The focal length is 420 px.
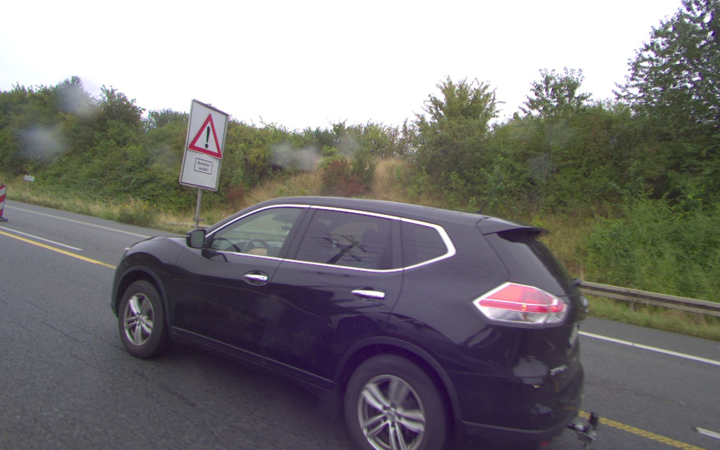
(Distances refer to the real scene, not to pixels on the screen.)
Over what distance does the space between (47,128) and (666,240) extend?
5170 cm

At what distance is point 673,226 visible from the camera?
1337 centimetres

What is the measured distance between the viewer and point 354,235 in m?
3.43

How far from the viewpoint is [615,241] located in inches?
556

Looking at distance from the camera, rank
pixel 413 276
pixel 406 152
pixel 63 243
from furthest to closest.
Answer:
pixel 406 152, pixel 63 243, pixel 413 276

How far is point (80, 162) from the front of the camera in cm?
3726

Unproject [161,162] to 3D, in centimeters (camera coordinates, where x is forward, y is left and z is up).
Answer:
(2908, 1325, 405)

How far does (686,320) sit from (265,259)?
36.0 feet

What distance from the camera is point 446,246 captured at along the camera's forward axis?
2643 millimetres

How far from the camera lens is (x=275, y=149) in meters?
29.5

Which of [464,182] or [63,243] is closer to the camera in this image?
[63,243]

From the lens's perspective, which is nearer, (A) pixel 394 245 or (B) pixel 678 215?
(A) pixel 394 245

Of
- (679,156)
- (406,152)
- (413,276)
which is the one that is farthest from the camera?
(406,152)

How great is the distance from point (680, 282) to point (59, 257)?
15.7 meters

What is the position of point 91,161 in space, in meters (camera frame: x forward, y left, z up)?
(37.02, 22.75, 5.21)

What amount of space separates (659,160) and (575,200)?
3293 mm

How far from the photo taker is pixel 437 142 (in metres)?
21.4

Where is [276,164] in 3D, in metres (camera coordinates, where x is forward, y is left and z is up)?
(29.26, 5.70, 3.95)

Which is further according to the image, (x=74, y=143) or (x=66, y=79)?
(x=66, y=79)

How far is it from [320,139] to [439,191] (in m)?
14.1

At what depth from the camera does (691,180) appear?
48.0ft

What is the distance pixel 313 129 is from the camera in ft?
107

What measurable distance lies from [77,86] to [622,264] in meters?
52.4
